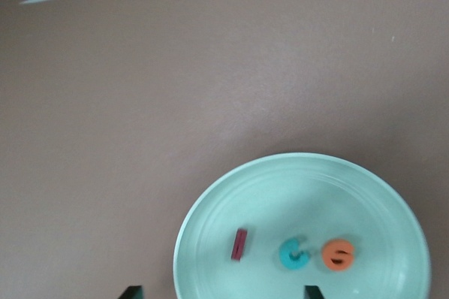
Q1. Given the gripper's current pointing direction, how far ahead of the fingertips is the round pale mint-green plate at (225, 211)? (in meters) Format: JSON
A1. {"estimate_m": 0.077}

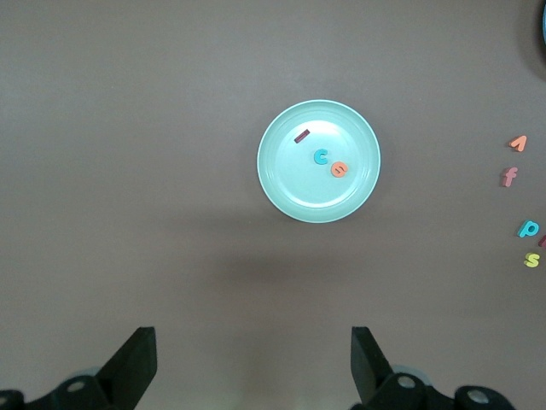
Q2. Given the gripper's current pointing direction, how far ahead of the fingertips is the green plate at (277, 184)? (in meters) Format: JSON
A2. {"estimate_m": 0.395}

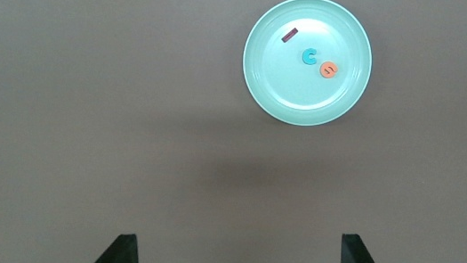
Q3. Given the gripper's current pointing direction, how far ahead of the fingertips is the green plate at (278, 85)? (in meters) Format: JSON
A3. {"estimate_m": 0.398}

